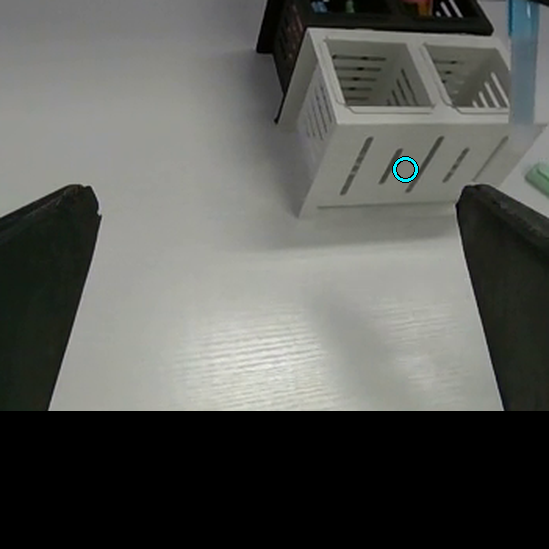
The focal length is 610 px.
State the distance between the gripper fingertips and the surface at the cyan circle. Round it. About 37 cm straight-line.
